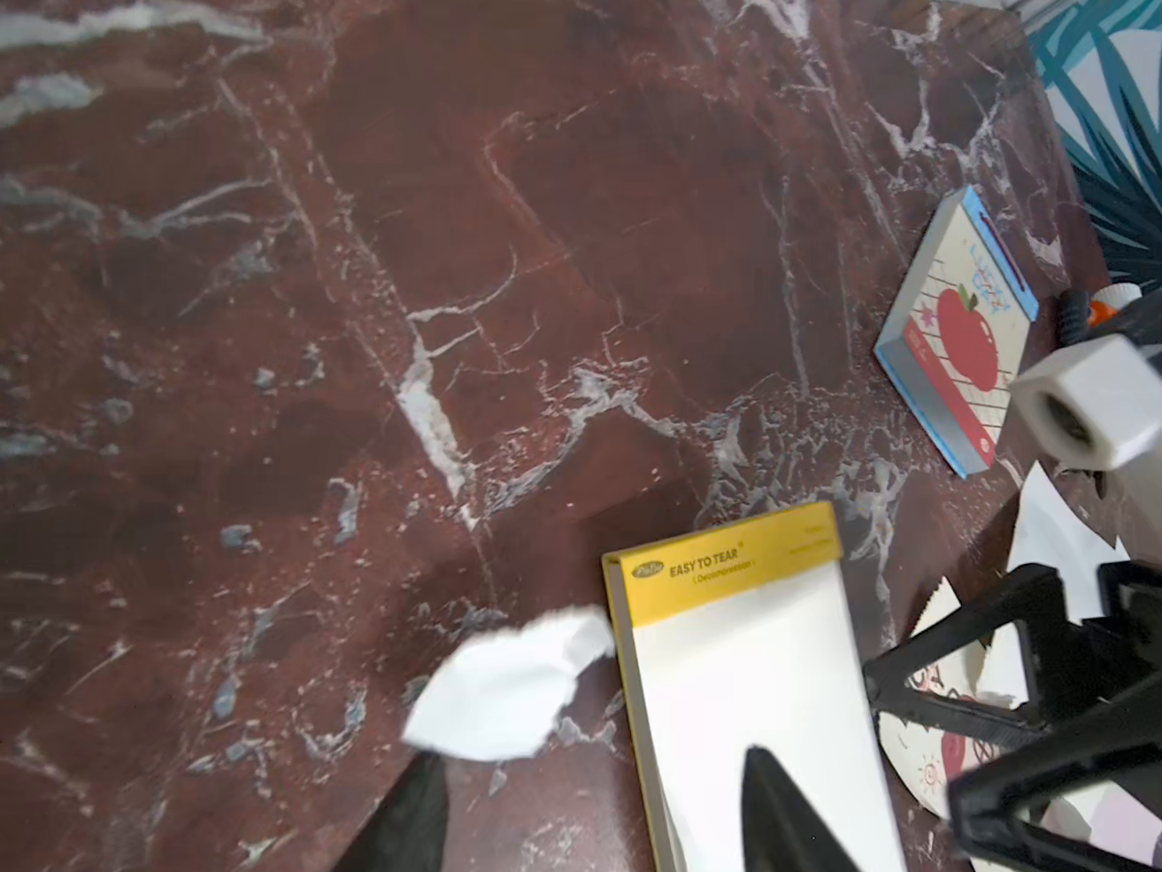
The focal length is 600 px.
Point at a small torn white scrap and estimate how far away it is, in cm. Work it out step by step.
Position in the image: (506, 690)
Opposite edges: (461, 643), (559, 717)
Size in pixels = √((559 - 461)² + (717 - 643)²) = 123 px
Real size ≈ 3.8 cm
Distance from the camera = focal length × real size / size in pixels = 600 × 3.8 / 123 = 18.5 cm
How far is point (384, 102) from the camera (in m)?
0.186
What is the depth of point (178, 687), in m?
0.133
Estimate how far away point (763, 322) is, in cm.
26.6
